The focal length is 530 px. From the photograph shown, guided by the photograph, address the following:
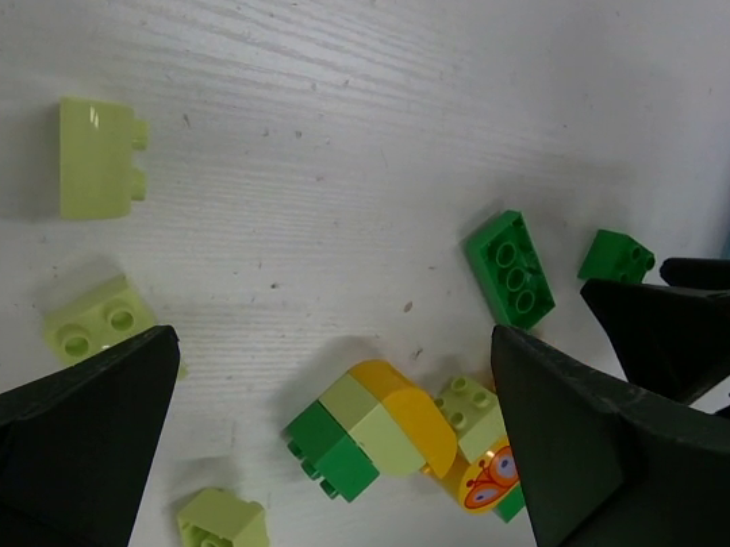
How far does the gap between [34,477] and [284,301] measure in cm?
14.6

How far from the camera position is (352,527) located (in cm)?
27.8

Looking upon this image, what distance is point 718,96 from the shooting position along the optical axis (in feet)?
1.10

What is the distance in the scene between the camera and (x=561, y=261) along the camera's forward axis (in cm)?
30.5

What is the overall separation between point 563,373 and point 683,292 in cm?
17.1

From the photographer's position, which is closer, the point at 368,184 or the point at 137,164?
the point at 137,164

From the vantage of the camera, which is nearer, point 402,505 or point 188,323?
point 188,323

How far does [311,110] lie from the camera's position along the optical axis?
211 millimetres

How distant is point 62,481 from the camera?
9.1 cm

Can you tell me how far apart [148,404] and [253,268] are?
0.305 feet

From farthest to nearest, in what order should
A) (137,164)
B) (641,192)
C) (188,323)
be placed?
(641,192), (188,323), (137,164)

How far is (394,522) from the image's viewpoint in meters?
0.29

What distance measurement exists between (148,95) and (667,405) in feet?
0.58

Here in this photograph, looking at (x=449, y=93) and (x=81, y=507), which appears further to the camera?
(x=449, y=93)

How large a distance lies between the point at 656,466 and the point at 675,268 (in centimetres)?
28.2

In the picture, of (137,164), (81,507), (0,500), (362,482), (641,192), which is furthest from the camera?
(641,192)

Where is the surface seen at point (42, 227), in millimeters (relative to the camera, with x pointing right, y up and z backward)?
(-110, 16, -176)

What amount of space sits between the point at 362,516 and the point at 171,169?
203 millimetres

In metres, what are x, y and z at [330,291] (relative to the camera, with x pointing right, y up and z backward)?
(-0.015, -0.008, -0.236)

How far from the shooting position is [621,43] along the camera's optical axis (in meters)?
0.28

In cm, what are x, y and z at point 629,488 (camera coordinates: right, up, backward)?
(3.9, -3.2, -7.8)

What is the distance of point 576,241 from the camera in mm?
306

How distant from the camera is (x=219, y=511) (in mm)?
217
